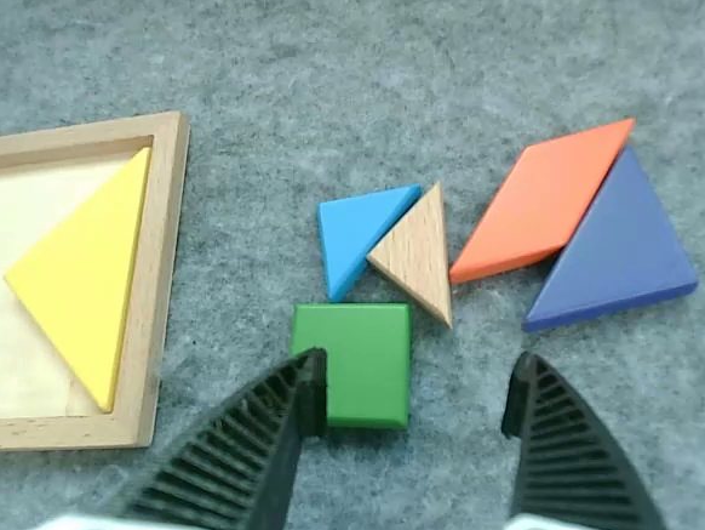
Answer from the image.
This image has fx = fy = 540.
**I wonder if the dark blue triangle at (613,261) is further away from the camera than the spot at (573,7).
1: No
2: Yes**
1

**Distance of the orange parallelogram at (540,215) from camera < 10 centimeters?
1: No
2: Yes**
1

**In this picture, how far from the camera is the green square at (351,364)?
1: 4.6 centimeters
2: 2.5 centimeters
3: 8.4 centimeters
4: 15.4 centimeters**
4

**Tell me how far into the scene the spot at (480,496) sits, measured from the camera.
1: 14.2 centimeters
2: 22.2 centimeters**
1

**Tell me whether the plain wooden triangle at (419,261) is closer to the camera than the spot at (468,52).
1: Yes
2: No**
1

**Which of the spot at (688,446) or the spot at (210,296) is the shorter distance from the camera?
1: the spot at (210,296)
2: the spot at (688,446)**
2

